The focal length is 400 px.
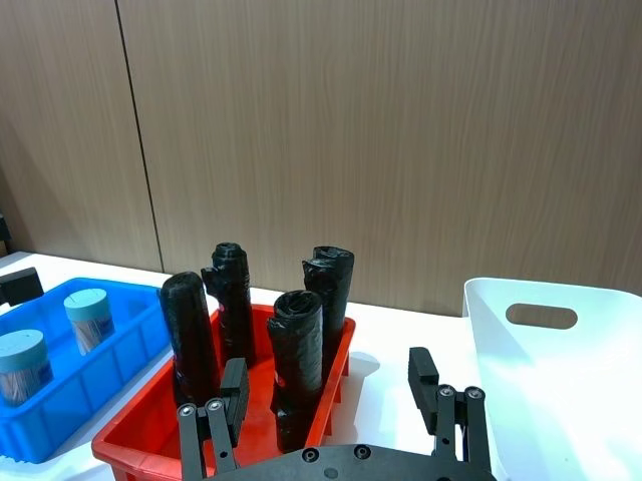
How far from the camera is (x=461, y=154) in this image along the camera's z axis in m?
0.524

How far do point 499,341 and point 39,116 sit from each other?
2.803 ft

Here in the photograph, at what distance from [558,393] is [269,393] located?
0.334 m

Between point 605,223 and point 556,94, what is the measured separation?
0.580ft

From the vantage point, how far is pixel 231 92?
0.597 meters

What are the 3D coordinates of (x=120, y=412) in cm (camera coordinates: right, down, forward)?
(-17.3, 15.0, 34.2)

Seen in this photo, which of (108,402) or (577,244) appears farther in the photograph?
(577,244)

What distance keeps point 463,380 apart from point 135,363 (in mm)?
401

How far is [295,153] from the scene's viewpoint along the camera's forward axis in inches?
23.55

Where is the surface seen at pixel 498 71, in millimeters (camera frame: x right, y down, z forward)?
(218, -206, 476)

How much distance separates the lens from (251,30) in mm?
556

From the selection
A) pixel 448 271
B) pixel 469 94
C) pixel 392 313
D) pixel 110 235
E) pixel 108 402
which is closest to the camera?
pixel 108 402

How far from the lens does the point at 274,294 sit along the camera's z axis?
687mm

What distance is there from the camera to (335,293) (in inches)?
16.75

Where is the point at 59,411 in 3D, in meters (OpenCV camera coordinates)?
(-0.254, 0.167, 0.384)

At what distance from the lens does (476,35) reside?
1.543 feet

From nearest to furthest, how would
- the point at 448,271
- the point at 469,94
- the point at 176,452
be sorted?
the point at 176,452 → the point at 469,94 → the point at 448,271

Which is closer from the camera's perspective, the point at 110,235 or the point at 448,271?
the point at 448,271

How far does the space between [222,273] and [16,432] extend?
0.758ft

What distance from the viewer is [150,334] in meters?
0.508

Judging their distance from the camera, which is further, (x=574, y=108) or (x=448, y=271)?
(x=448, y=271)

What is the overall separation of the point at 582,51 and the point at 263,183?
0.448 meters

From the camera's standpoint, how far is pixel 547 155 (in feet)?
1.614
